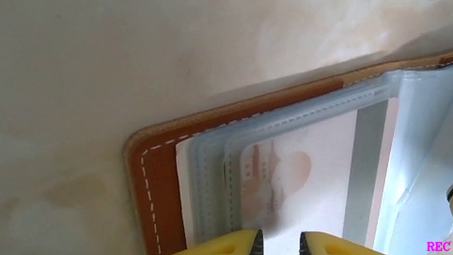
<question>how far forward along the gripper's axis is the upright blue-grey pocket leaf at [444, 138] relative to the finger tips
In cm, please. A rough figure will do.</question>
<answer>6</answer>
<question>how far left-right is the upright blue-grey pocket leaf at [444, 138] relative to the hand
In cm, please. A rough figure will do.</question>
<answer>6 to the right</answer>
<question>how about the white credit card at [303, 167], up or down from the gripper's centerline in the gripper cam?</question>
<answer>up</answer>
